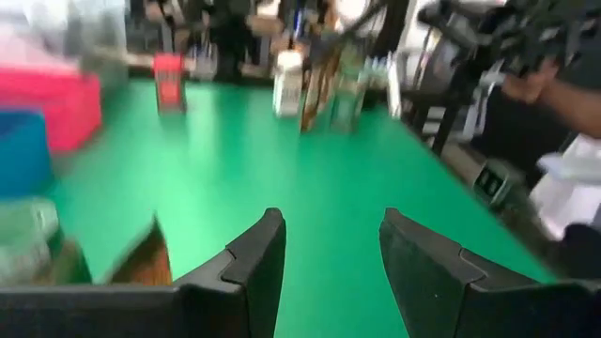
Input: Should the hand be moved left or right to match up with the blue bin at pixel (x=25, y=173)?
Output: left
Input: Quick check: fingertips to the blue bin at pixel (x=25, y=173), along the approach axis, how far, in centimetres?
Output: 18.5
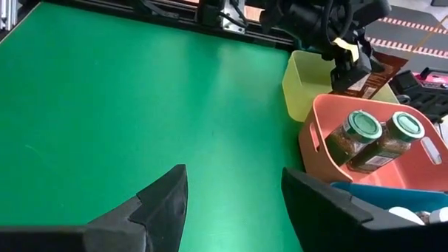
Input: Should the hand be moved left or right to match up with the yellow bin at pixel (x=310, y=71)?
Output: right
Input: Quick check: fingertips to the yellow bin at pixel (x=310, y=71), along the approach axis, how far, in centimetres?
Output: 39.9
